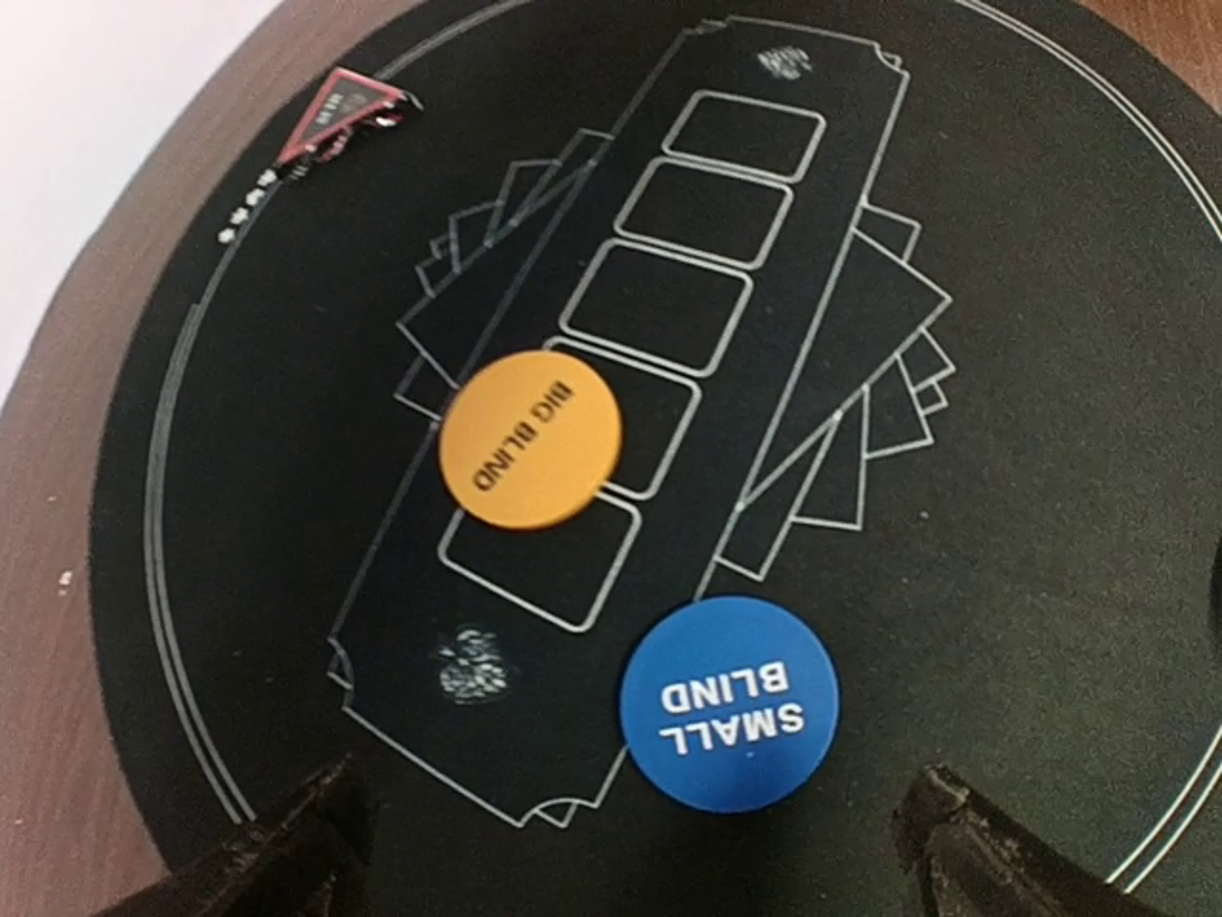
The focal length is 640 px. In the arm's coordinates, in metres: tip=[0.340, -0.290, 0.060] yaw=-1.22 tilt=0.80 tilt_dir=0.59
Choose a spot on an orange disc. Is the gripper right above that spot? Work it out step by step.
Orange disc: at (531, 430)
Where the gripper would land: (680, 779)
Offset right in the image ≈ -0.037 m
Offset up in the image ≈ 0.085 m
Image right, in the arm's axes = (cos(yaw), sin(yaw)) = (cos(-1.22), sin(-1.22)) = (0.344, -0.939)
Image up, in the arm's axes = (-sin(yaw), cos(yaw)) = (0.939, 0.344)
Move = offset right * image right + offset up * image up = -0.037 * (0.344, -0.939) + 0.085 * (0.939, 0.344) = (0.067, 0.064) m
Goal = tip + move = (0.340, -0.290) + (0.067, 0.064) = (0.407, -0.226) m
Distance to move = sqrt(0.067^2 + 0.064^2) = 0.093 m
Lined up (within 0.02 m)? 0.093 >= 0.02, so no
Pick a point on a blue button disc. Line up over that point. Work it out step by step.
Blue button disc: at (728, 692)
Where the gripper would land: (680, 779)
Offset right in the image ≈ 0.010 m
Offset up in the image ≈ 0.020 m
Image right, in the arm's axes = (cos(yaw), sin(yaw)) = (cos(-1.22), sin(-1.22)) = (0.344, -0.939)
Image up, in the arm's axes = (-sin(yaw), cos(yaw)) = (0.939, 0.344)
Move = offset right * image right + offset up * image up = 0.010 * (0.344, -0.939) + 0.020 * (0.939, 0.344) = (0.022, -0.003) m
Goal = tip + move = (0.340, -0.290) + (0.022, -0.003) = (0.362, -0.293) m
Distance to move = sqrt(0.022^2 + (-0.003)^2) = 0.022 m
Lined up to begin with (within 0.02 m)? 0.022 >= 0.02, so no
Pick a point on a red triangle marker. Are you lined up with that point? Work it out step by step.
Red triangle marker: at (350, 96)
Where the gripper would land: (680, 779)
Offset right in the image ≈ -0.133 m
Offset up in the image ≈ 0.250 m
Image right, in the arm's axes = (cos(yaw), sin(yaw)) = (cos(-1.22), sin(-1.22)) = (0.344, -0.939)
Image up, in the arm's axes = (-sin(yaw), cos(yaw)) = (0.939, 0.344)
Move = offset right * image right + offset up * image up = -0.133 * (0.344, -0.939) + 0.250 * (0.939, 0.344) = (0.189, 0.211) m
Goal = tip + move = (0.340, -0.290) + (0.189, 0.211) = (0.529, -0.079) m
Distance to move = sqrt(0.189^2 + 0.211^2) = 0.283 m
Lined up (within 0.02 m)? 0.283 >= 0.02, so no
